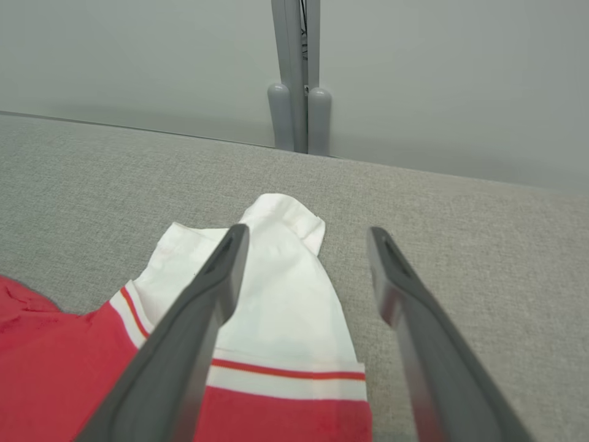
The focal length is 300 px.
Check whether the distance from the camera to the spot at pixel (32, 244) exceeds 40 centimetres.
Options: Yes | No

No

